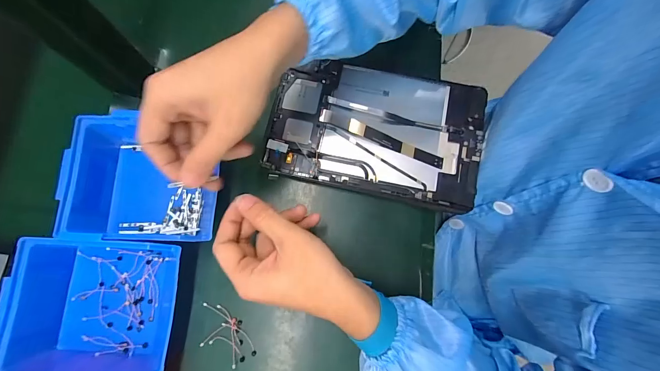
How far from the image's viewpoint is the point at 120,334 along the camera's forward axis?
0.32 meters

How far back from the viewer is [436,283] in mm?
467

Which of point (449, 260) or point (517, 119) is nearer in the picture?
point (517, 119)

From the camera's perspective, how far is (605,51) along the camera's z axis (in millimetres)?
225

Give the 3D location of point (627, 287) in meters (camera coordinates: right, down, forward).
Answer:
(0.214, 0.073, 0.224)

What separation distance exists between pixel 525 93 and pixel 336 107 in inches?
7.48

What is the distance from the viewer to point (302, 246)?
0.25 m

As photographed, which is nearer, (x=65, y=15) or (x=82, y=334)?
(x=65, y=15)

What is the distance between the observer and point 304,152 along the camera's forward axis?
1.150 ft

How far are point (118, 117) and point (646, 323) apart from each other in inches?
18.37

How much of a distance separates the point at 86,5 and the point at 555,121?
428mm

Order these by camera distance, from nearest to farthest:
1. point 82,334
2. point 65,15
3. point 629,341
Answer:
point 629,341 < point 65,15 < point 82,334

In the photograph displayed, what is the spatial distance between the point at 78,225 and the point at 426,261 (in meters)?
0.36

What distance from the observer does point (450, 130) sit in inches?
14.08

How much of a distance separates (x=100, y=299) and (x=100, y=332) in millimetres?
33

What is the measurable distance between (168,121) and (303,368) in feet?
0.89

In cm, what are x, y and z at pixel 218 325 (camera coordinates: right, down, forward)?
(-11.7, 14.7, 32.6)

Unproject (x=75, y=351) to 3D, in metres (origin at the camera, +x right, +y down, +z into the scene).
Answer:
(-0.257, 0.167, 0.315)

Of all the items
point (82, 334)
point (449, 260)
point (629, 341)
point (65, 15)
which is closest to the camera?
point (629, 341)

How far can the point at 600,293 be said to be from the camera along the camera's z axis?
0.24m

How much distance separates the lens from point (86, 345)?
320 mm

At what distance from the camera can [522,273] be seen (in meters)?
0.31

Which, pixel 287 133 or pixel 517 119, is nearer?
pixel 517 119
